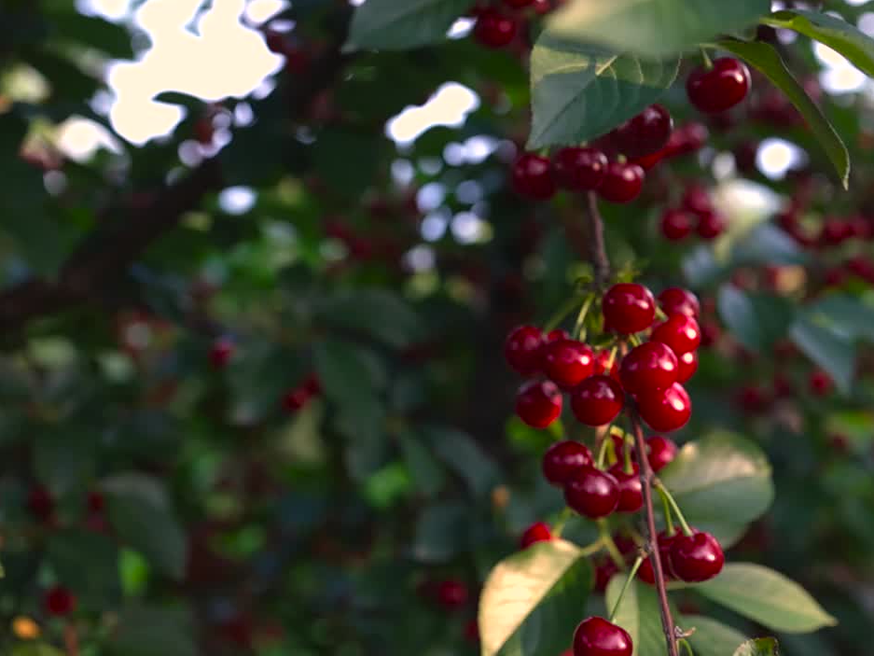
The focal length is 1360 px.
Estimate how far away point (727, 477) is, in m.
0.486
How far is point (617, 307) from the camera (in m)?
0.435
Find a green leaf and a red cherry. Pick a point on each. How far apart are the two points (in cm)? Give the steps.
Green leaf: pixel (589, 90), depth ≈ 40.2 cm
Red cherry: pixel (641, 133), depth ≈ 45.6 cm
Difference across the image ≈ 2.5 cm
Depth difference = 45.6 − 40.2 = 5.4 cm
Distance = √(difference across the image² + depth difference²) = √(2.5² + 5.4²) = 6.0 cm
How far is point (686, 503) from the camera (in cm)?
47.9
